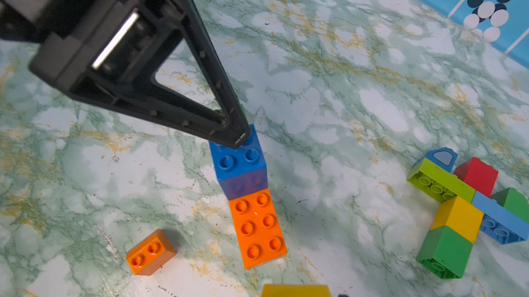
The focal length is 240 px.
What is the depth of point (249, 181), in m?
0.158
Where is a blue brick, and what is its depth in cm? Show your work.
Location: (240, 165)
Endpoints: (215, 171), (263, 155)
Apparent size = √((263 − 215)² + (171 − 155)²) = 51 px
Physical size ≈ 3.1 cm
Distance = focal length × physical size ÷ apparent size = 240 × 3.1 ÷ 51 = 14.6 cm
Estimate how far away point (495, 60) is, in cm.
41.4
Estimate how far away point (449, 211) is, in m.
0.263
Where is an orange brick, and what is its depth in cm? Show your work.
Location: (259, 232)
Endpoints: (237, 235), (278, 222)
Apparent size = √((278 − 237)² + (235 − 222)²) = 43 px
Physical size ≈ 3.0 cm
Distance = focal length × physical size ÷ apparent size = 240 × 3.0 ÷ 43 = 16.7 cm
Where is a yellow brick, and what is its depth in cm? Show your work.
Location: (460, 216)
Endpoints: (454, 230), (464, 199)
Apparent size = √((464 − 454)² + (230 − 199)²) = 33 px
Physical size ≈ 3.7 cm
Distance = focal length × physical size ÷ apparent size = 240 × 3.7 ÷ 33 = 26.9 cm
